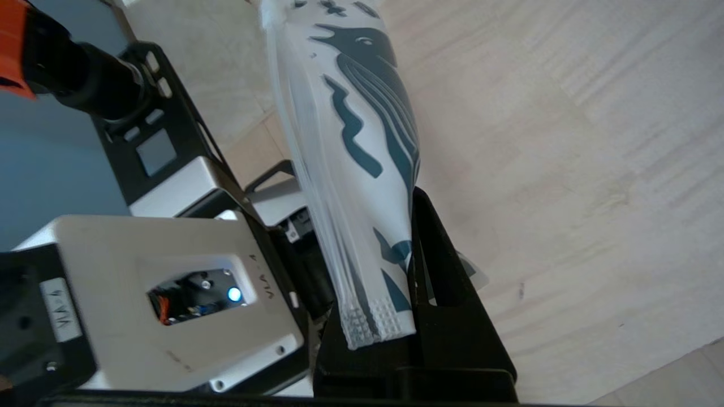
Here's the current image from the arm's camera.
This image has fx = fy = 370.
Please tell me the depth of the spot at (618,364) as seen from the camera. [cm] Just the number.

19.8

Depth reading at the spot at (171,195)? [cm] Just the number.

49.4

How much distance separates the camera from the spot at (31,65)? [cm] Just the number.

38.7

